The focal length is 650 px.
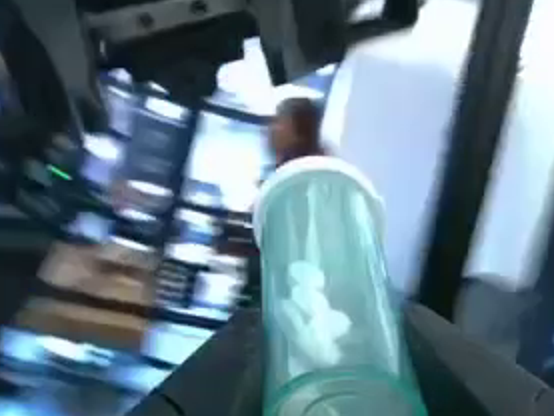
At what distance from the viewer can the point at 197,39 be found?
9.98 inches

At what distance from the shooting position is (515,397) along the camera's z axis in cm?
7.2

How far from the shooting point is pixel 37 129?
0.791 ft

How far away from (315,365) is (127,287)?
1.998 metres

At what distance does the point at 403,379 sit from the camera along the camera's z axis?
0.084m

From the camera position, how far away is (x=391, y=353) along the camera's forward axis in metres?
0.088

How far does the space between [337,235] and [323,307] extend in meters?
0.021

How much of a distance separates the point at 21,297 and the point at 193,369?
0.437m

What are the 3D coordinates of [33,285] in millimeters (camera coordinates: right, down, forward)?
(-183, 58, 479)

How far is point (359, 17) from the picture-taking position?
26.9 cm

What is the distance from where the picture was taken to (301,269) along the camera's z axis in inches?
4.23

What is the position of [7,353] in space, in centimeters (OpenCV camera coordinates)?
(-20.4, 10.9, 48.0)

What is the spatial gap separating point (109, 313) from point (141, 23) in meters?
1.682

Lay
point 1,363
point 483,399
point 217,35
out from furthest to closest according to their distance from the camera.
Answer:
point 1,363
point 217,35
point 483,399

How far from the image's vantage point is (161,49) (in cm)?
25.2

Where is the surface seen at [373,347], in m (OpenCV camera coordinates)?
(0.013, 0.019, 0.088)

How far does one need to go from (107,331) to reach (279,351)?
1.777m

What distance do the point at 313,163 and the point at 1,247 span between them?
1.267 feet

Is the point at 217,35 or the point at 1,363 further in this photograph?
the point at 1,363

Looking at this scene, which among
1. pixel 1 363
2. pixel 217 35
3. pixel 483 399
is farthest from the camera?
pixel 1 363

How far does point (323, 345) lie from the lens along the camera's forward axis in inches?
3.47

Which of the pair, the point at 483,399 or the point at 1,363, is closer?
the point at 483,399
